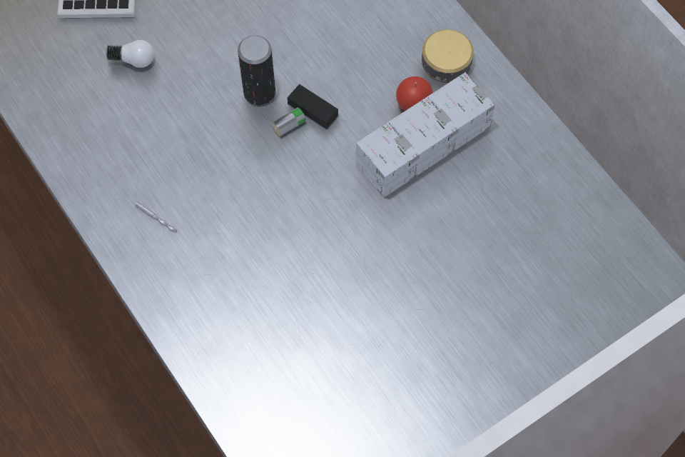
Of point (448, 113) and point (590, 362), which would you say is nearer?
point (590, 362)

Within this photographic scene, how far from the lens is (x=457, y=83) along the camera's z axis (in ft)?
6.68

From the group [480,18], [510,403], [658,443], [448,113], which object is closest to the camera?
[510,403]

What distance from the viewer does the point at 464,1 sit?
2.58 m

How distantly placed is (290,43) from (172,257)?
17.05 inches

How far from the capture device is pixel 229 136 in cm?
207.8

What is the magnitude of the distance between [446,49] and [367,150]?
25.0cm

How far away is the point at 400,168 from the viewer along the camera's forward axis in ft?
6.49

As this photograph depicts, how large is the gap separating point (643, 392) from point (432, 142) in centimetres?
56.8

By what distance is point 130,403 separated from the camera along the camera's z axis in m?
2.82

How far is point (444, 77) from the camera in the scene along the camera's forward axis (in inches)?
82.87

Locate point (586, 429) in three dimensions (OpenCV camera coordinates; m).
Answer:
(0.298, 0.245, 1.555)

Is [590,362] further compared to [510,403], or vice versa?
[510,403]

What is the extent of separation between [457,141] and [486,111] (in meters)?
0.07

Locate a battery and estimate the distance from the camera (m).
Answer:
[288, 121], 2.060 m

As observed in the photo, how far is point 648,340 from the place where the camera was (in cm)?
131.1

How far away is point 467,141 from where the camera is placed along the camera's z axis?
2.07 m

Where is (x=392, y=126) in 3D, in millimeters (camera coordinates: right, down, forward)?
(78, -160, 2001)

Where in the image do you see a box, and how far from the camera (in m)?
(424, 134), 1.995 m
